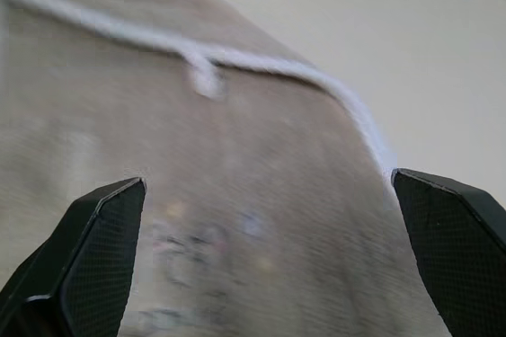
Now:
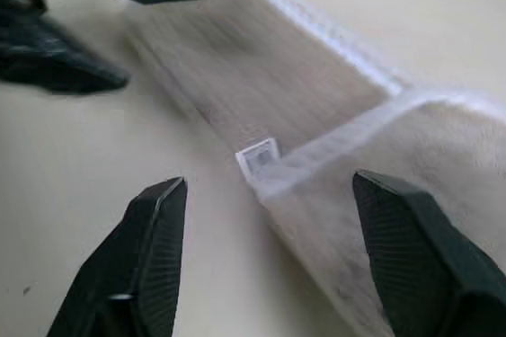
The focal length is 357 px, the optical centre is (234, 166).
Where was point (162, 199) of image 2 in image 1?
on the gripper
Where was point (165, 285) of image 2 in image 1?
on the gripper
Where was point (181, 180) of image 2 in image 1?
on the gripper
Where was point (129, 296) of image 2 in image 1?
on the gripper
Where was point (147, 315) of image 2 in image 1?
on the gripper
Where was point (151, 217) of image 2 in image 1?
on the gripper
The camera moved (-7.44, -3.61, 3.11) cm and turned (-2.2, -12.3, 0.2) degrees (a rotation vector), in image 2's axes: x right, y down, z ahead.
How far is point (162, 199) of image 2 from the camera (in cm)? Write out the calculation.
In image 1: it moves with the camera, so can't triangulate
Estimated depth ≈ 7.8 cm
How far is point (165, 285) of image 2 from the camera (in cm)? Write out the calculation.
In image 1: it moves with the camera, so can't triangulate
Estimated depth ≈ 7.2 cm
